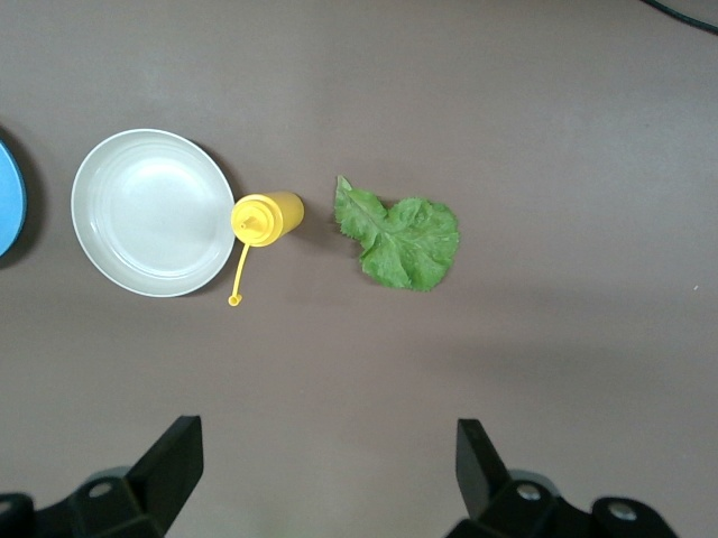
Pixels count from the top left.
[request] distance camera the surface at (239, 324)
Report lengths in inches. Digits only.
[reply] 22.1
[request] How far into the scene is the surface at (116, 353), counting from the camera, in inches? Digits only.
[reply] 22.6
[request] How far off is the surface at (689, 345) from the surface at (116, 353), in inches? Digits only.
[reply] 29.2
